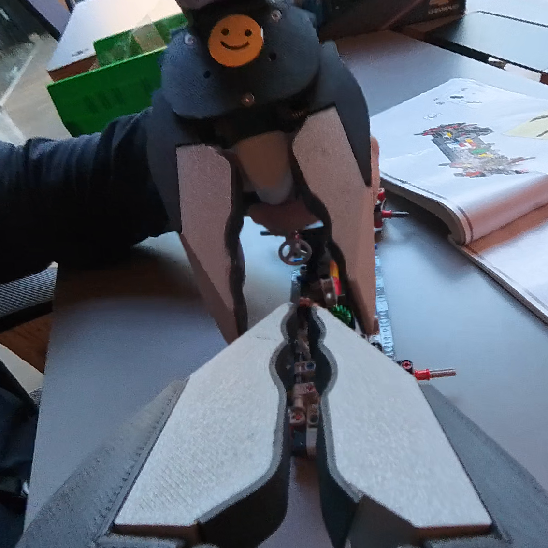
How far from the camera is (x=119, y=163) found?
1.157 ft

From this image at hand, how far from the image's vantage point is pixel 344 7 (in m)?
0.749

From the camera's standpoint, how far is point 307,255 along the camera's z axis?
27.0 cm

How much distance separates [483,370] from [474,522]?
19.2 cm

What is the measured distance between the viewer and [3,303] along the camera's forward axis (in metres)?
0.460

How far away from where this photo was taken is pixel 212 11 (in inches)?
8.18

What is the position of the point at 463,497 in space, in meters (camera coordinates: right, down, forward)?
(0.034, 0.040, 0.060)

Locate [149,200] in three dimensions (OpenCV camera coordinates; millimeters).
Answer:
(-103, -55, 359)

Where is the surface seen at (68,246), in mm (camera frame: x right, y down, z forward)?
(-192, -18, 398)

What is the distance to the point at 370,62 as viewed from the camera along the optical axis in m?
0.653

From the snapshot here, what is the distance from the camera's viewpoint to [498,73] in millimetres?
508

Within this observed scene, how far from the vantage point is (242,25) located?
204 mm

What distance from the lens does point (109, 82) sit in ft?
2.084
